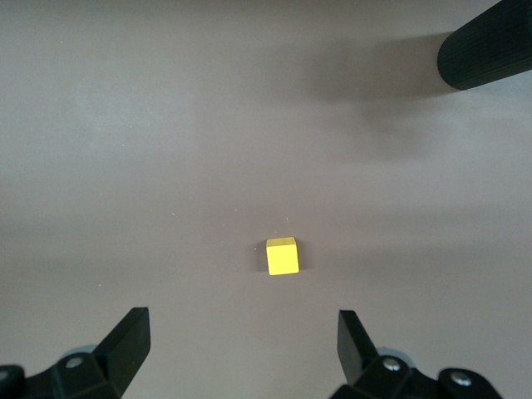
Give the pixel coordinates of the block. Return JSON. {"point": [282, 255]}
